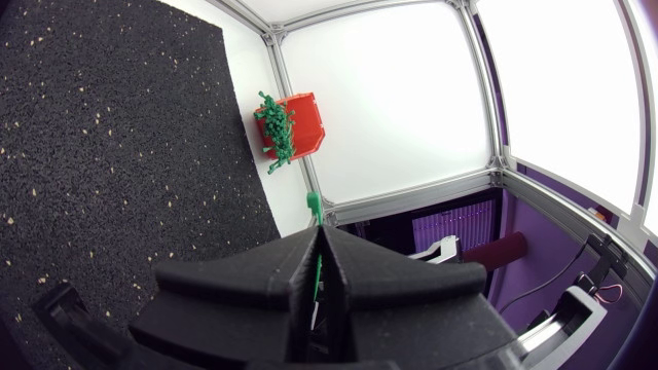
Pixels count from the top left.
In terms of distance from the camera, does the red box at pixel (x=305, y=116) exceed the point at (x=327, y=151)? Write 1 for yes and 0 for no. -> 0
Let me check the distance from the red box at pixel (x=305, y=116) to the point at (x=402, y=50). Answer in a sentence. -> Between the red box at pixel (x=305, y=116) and the point at (x=402, y=50), the distance is 424 mm.
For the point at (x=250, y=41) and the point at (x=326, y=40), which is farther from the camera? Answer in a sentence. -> Of the point at (x=250, y=41) and the point at (x=326, y=40), the camera is farther from the point at (x=326, y=40).
